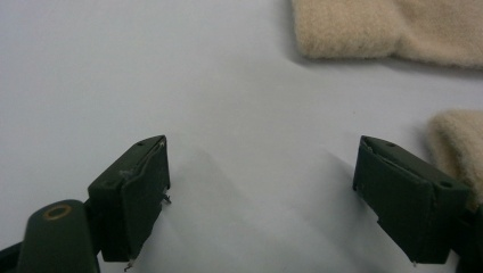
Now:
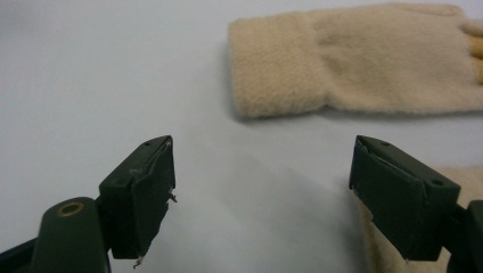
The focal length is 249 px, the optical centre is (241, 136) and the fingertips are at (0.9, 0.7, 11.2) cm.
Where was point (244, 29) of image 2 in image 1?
out of view
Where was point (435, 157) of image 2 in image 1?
out of view
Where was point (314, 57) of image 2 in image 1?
[387, 0]
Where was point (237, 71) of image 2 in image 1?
[303, 7]
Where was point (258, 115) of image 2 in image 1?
[321, 55]
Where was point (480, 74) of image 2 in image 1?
out of view
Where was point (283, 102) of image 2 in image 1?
[352, 41]
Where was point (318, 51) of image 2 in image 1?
out of view
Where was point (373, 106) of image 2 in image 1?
[449, 55]
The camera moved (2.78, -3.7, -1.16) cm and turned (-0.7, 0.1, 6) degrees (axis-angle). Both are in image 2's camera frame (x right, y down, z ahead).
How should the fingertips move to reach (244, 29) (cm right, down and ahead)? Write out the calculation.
Match in image 1: out of view, so can't triangulate
Depth by eye ≈ 15.9 cm
Right of the camera = (x − centre x) × depth / focal length = (244 − 241) × 15.9 / 249 = 0.2 cm
Down from the camera = (y − centre y) × depth / focal length = (29 − 136) × 15.9 / 249 = -6.8 cm
From the fingertips = (right, down, depth) − fingertips = (0.2, -6.8, 15.9) − (0.9, 0.7, 11.2) = (-0.7, -7.5, 4.7) cm
If I closed now, would that point be between the fingertips? no
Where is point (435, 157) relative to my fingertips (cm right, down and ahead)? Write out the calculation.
Match in image 1: out of view, so can't triangulate
Depth by eye ≈ 13.3 cm
Right of the camera ≈ 10.5 cm
Down from the camera ≈ 1.2 cm
From the fingertips = (right, down, depth) − fingertips = (10.5, 1.2, 13.3) − (0.9, 0.7, 11.2) = (9.6, 0.5, 2.1) cm
If I closed now, would that point be between the fingertips? no
